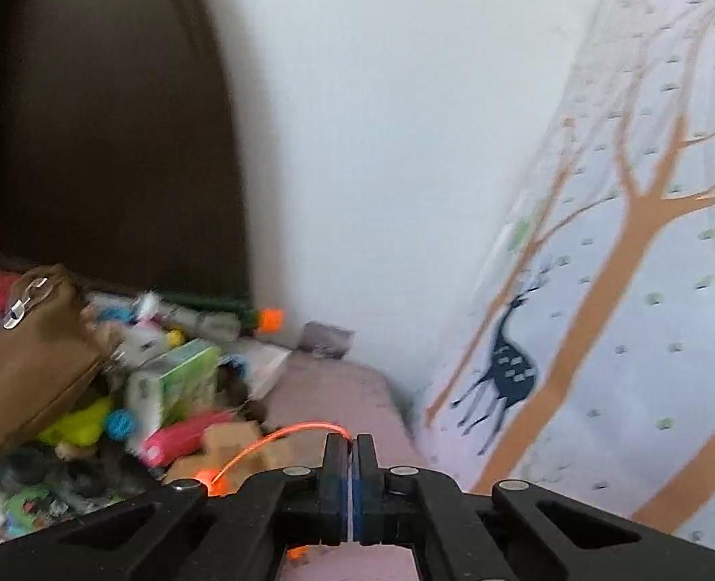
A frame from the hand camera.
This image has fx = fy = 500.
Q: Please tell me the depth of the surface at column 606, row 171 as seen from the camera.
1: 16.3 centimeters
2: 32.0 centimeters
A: 2
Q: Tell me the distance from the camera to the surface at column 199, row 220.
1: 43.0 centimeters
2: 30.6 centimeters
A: 1
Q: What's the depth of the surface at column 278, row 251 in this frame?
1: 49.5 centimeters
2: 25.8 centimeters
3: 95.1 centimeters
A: 1
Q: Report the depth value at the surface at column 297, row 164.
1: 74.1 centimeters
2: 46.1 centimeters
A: 2
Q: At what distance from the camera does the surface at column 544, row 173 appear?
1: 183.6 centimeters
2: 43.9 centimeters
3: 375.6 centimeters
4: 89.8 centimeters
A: 2
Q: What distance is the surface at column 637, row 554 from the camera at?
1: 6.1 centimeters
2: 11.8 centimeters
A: 1
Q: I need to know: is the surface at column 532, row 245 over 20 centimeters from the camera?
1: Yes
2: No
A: 1
